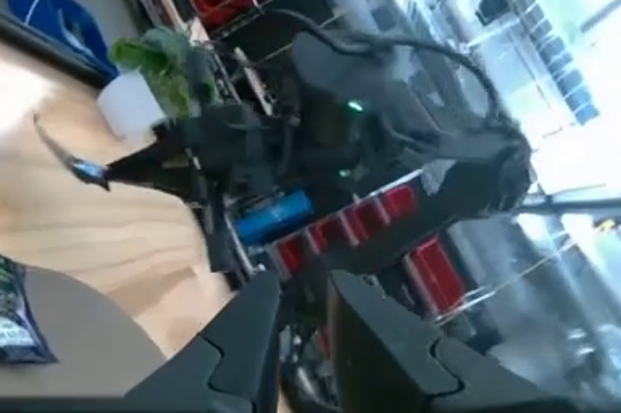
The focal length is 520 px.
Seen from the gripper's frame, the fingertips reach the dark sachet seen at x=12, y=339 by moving 15 cm to the left, 11 cm down and 15 cm forward.
